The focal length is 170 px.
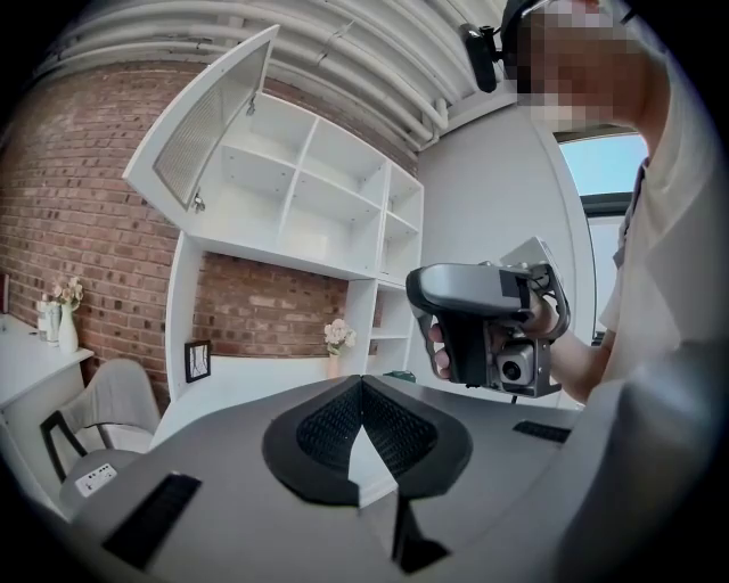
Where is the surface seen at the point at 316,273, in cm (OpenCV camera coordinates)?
(-25.2, -9.4, 89.5)

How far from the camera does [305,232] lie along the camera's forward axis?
2.572 feet

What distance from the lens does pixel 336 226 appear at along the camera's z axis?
2.883ft

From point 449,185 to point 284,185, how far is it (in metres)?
1.211

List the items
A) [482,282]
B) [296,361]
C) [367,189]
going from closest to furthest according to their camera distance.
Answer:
1. [482,282]
2. [296,361]
3. [367,189]

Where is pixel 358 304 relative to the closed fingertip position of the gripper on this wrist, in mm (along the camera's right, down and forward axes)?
(-32, 10, 704)

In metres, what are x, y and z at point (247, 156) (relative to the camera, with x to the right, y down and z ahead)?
(-0.396, -0.463, 0.431)

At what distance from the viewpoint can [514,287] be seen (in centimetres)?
9.5

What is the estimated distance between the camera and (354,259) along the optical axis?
2.810 feet

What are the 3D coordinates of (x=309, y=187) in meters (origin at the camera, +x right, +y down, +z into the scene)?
(-0.221, -0.428, 0.625)

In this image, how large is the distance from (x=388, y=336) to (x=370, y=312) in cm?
16.7

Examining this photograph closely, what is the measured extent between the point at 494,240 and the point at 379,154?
0.828 metres

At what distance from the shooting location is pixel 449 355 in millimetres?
125

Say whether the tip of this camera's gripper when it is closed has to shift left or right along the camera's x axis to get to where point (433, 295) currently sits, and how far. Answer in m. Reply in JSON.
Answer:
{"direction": "right", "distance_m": 0.033}

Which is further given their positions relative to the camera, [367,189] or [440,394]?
[367,189]

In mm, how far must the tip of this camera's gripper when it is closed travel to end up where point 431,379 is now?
1119

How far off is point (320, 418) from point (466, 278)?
11.0 cm

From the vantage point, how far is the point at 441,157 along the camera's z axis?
122.4cm

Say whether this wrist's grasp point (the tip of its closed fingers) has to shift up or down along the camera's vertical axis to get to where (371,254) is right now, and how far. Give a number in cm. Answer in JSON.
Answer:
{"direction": "up", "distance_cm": 22.1}

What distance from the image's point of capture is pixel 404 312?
3.007ft

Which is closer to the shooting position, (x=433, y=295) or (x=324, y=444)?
(x=324, y=444)

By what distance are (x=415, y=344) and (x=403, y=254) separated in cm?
61.9

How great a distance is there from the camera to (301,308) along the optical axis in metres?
0.853

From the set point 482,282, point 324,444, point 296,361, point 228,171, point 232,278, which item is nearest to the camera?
point 324,444

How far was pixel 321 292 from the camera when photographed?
0.918 metres

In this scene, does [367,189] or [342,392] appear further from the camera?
[367,189]

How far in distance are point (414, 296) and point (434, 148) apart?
192.1 cm
